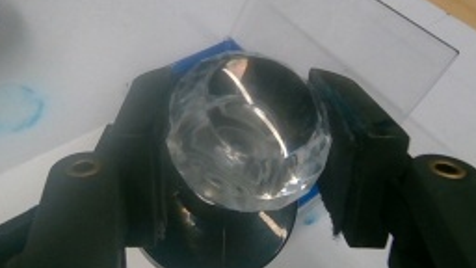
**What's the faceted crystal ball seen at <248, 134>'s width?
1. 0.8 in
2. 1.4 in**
2. 1.4 in

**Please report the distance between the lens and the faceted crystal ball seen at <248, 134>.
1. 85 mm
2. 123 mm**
1. 85 mm

